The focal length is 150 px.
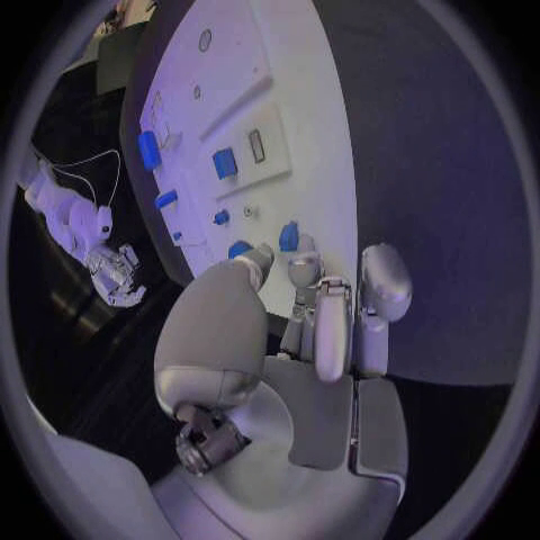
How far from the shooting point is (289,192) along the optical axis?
13.6 centimetres

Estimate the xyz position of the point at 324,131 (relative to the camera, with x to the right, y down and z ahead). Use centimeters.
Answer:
(4.0, -8.5, 9.5)

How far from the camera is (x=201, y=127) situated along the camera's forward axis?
5.48 inches

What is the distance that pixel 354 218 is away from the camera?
11.5 cm

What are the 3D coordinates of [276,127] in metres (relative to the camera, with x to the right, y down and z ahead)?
(0.003, -0.095, 0.107)

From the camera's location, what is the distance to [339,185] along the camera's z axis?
109 mm

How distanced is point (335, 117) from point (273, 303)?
202 mm

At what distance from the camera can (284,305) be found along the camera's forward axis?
22.1 cm

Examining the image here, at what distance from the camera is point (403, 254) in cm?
10.3

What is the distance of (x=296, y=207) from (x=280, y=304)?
4.84 inches

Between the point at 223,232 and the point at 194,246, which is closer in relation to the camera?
the point at 223,232

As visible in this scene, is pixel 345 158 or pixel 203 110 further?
pixel 203 110

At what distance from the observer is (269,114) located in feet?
0.338

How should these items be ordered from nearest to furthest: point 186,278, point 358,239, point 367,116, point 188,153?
point 367,116, point 358,239, point 188,153, point 186,278

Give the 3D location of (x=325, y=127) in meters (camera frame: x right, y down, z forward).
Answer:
(0.041, -0.087, 0.093)

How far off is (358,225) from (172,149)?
28.2cm

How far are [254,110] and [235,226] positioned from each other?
119 millimetres

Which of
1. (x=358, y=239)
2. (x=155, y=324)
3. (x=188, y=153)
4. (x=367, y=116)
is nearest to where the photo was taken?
(x=367, y=116)

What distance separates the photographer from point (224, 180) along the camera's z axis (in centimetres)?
16.3

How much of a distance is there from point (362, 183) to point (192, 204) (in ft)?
0.788

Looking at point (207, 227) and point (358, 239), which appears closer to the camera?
point (358, 239)

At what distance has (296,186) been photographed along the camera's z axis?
12.9 centimetres

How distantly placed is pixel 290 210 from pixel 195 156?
0.150m
